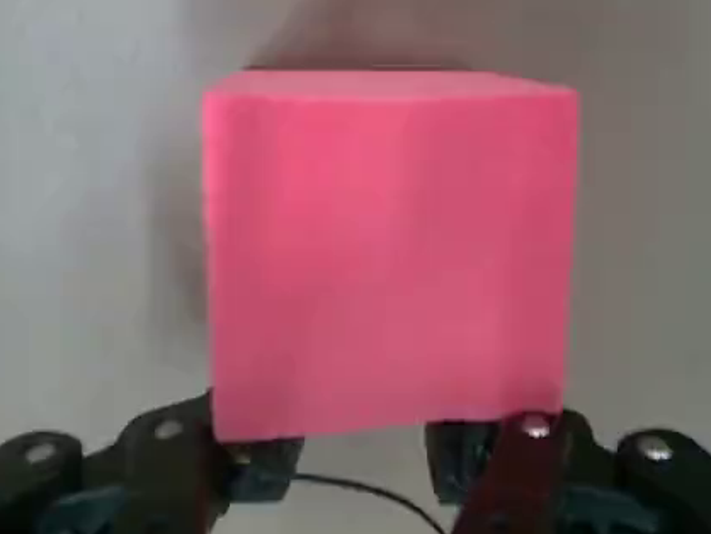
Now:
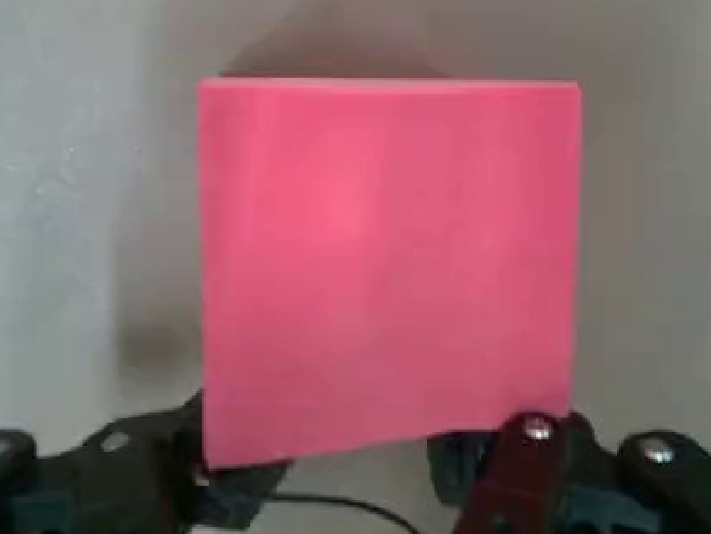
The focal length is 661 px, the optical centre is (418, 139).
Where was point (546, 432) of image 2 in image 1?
on the gripper
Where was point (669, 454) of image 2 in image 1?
on the gripper
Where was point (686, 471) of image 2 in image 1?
on the gripper
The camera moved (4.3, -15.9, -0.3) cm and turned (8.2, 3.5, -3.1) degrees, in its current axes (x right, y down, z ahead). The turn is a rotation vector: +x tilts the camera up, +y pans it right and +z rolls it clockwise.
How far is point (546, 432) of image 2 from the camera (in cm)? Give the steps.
Match in image 1: it moves with the camera, so can't triangulate
Depth by eye ≈ 10.4 cm
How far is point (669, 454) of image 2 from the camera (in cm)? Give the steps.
Match in image 1: it moves with the camera, so can't triangulate
Depth by eye ≈ 9.8 cm
